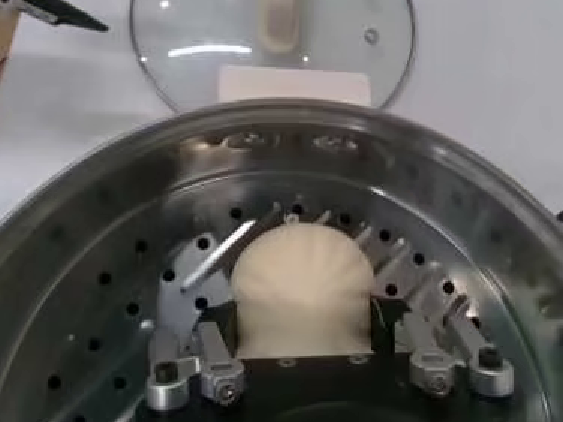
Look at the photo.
point (506, 154) camera depth: 0.468 m
point (536, 41)–point (120, 231) distance: 0.467 m
far object point (237, 109) vs point (517, 90): Point (517, 90)
depth order point (560, 154) vs point (120, 231) - farther: Point (560, 154)
distance camera to point (536, 41): 0.506 m
point (75, 326) depth: 0.249 m
